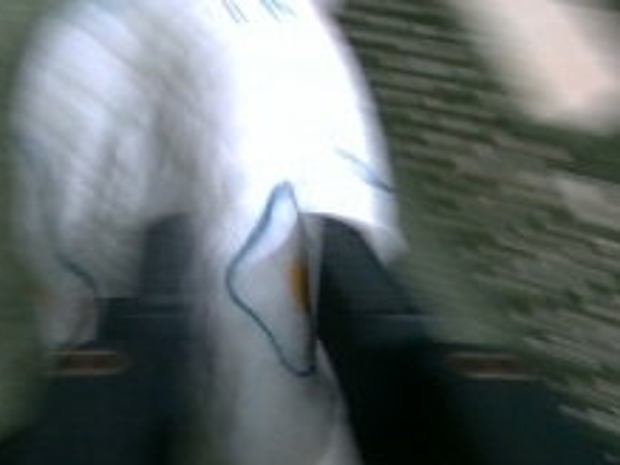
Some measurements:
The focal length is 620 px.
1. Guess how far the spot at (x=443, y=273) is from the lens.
About 0.249 meters.
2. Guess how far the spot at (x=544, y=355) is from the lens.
About 0.236 meters.
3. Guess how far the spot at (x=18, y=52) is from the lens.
About 0.205 meters.
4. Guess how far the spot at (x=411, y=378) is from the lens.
About 0.078 meters.
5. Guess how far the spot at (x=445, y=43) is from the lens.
About 0.198 meters.
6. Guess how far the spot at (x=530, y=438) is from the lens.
About 0.064 meters.
